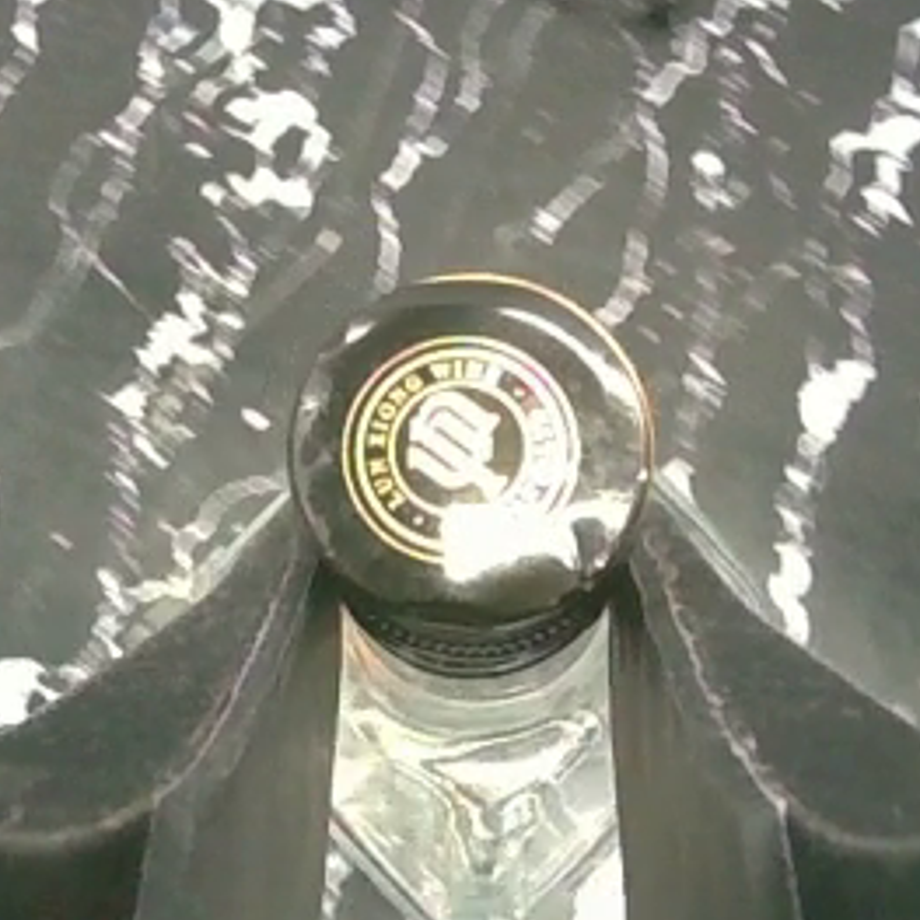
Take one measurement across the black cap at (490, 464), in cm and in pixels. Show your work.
True size ≈ 3.2 cm
Edges: (324, 547), (643, 388)
Apparent size = √((643 − 324)² + (547 − 388)²) = 356 px
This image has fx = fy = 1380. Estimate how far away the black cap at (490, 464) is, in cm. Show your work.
Distance from the camera = focal length × true size ÷ apparent size = 1380 × 3.2 ÷ 356 = 12.4 cm
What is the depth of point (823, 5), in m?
0.461
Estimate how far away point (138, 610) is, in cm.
37.6
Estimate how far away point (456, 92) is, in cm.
44.2
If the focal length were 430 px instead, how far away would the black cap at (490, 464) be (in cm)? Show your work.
Distance from the camera = focal length × true size ÷ apparent size = 430 × 3.2 ÷ 356 = 3.9 cm
